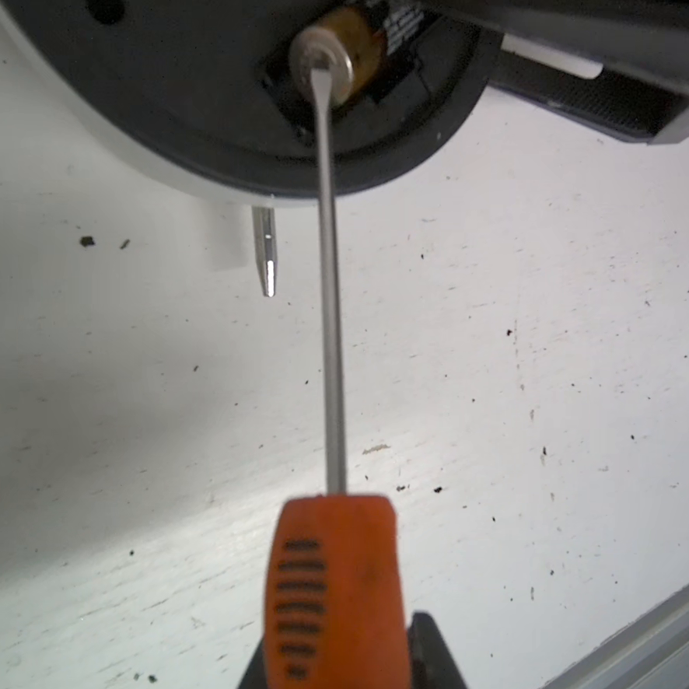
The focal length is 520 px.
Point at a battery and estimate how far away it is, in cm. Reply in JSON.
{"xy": [374, 25], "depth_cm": 11.0}
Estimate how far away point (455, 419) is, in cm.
19.3
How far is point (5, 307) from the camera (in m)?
0.131
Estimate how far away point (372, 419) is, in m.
0.178
